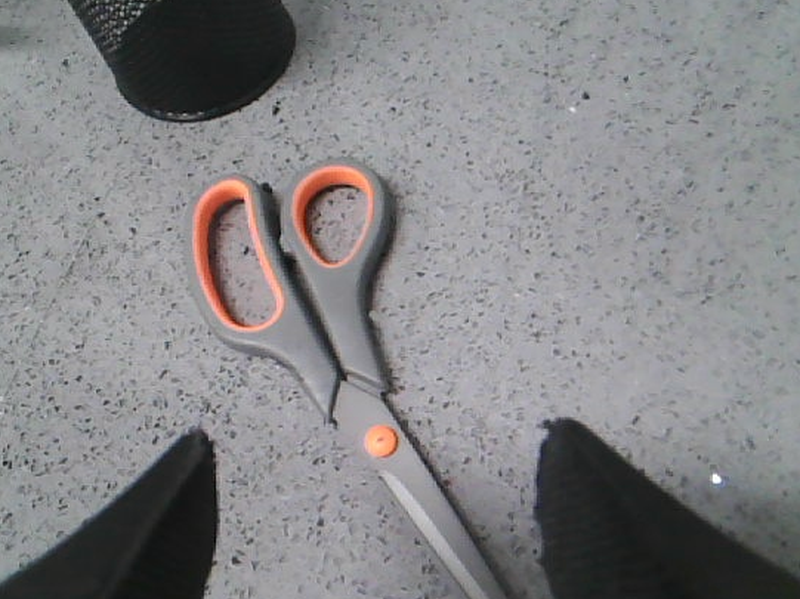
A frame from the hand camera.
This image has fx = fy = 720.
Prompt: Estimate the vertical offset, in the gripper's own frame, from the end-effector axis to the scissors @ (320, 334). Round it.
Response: down by 3 cm

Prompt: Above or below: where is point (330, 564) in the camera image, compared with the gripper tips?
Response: below

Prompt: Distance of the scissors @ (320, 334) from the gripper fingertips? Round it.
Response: 13 cm

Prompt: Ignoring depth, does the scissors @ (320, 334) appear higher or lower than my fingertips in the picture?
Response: higher

